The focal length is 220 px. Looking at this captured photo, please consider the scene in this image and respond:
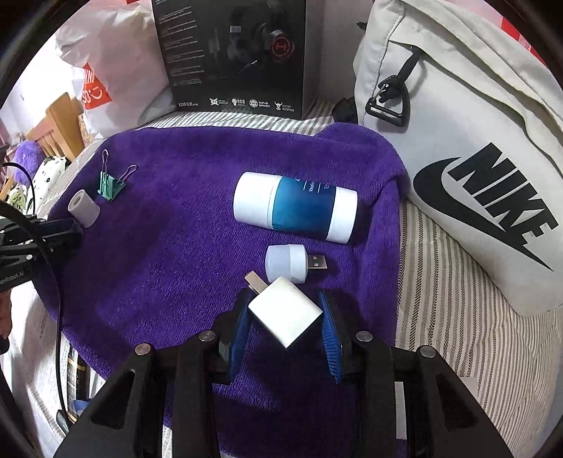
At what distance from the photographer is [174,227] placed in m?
0.155

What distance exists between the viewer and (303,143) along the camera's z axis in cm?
15.9

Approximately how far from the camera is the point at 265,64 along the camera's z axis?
0.612 feet

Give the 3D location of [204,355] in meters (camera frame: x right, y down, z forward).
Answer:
(-0.029, 0.041, 0.065)

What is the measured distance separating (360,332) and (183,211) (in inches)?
6.09

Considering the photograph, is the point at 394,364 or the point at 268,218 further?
the point at 268,218

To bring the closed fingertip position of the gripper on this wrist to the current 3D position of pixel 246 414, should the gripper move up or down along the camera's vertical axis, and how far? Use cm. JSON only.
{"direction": "down", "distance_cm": 6.0}

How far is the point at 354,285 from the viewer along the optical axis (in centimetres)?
12.8

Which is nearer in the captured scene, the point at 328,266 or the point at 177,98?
the point at 328,266

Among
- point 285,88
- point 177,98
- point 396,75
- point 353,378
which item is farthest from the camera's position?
point 177,98

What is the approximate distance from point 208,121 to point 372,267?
0.275 metres

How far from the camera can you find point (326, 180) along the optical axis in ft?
0.533

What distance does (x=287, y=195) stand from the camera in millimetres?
125

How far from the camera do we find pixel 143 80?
0.659 ft

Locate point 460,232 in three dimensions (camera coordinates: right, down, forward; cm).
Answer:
(13.9, -0.6, 13.1)

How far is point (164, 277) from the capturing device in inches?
5.26

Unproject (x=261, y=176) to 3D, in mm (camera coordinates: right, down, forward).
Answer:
(-16, -40, 132)

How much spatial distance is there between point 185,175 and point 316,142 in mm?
124

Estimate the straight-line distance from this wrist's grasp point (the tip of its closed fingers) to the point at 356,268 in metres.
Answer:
0.048

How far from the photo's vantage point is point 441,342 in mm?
110

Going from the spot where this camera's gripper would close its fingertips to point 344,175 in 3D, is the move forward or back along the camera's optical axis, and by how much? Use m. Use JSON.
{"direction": "forward", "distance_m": 0.026}

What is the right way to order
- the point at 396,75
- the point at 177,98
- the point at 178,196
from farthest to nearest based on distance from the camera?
the point at 177,98, the point at 178,196, the point at 396,75

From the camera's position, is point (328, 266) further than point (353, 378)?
Yes

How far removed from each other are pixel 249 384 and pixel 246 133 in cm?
18.4

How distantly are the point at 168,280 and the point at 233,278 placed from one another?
1.91 inches

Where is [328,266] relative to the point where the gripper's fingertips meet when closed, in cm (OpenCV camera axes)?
(2.6, -1.9, 0.7)

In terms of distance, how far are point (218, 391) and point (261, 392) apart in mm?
25
